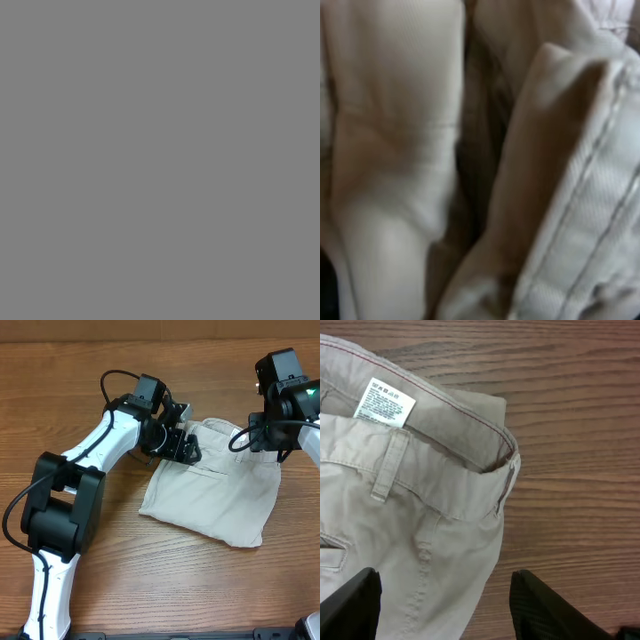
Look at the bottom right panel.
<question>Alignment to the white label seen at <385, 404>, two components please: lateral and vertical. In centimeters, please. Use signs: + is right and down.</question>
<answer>[-4.9, -2.9]</answer>
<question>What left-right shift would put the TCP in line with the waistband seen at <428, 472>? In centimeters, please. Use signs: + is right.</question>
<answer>-1.3</answer>
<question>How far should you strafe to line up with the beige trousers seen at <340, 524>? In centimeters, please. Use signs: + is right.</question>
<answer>-8.1</answer>
